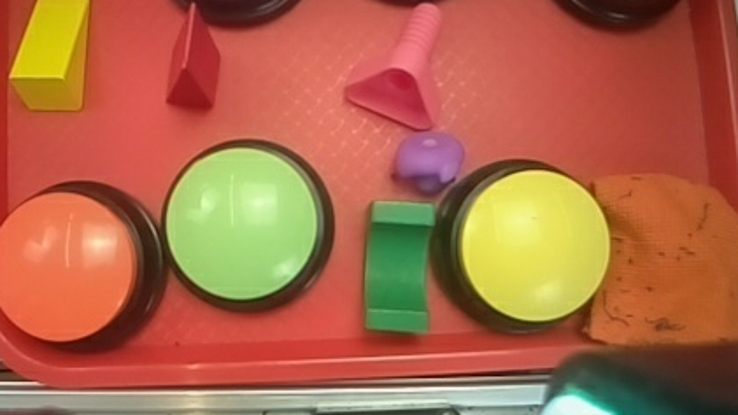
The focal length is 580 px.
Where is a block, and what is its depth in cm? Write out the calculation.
Location: (48, 72)
Edges: (18, 49), (85, 54)
Size in pixels = √((85 − 18)² + (54 − 49)²) = 67 px
True size ≈ 3.3 cm
Distance from the camera = focal length × true size / size in pixels = 580 × 3.3 / 67 = 28.6 cm
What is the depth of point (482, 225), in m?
0.268
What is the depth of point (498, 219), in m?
0.267
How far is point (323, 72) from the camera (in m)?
0.305
